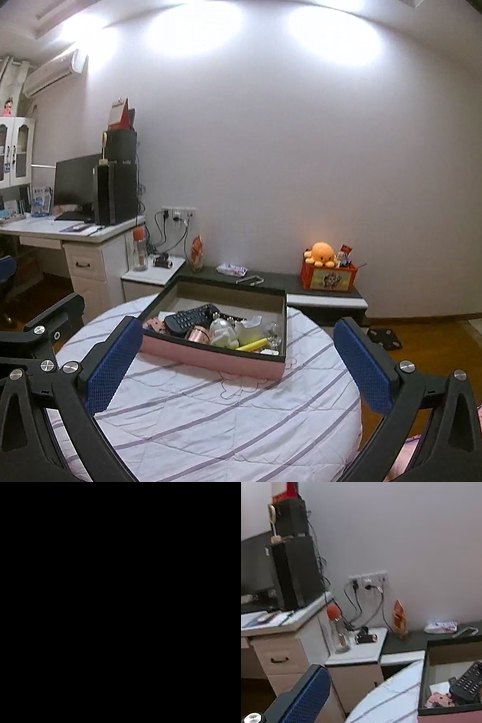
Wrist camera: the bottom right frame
The estimated depth of the black remote located at 469,679 from the camera is 0.4 m.
The estimated depth of the white desk located at 249,632 from the camera is 1.2 m.
The estimated depth of the spot at 368,537 from the camera is 1.4 m.
The estimated depth of the spot at 364,525 from the camera is 1.4 m.
The estimated depth of the spot at 309,649 from the camera is 1.2 m.
The estimated depth of the spot at 391,522 from the camera is 1.4 m.
The extra depth of the spot at 402,667 over the spot at 413,667 is 0.7 m.
The white desk located at 249,632 and the black remote located at 469,679 are 1.1 m apart.
